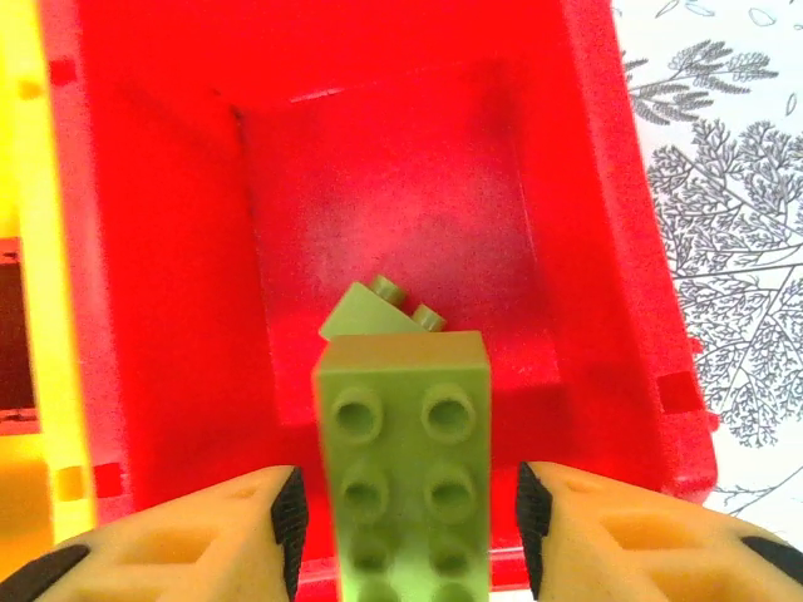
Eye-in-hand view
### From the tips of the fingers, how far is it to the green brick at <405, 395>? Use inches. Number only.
0.9

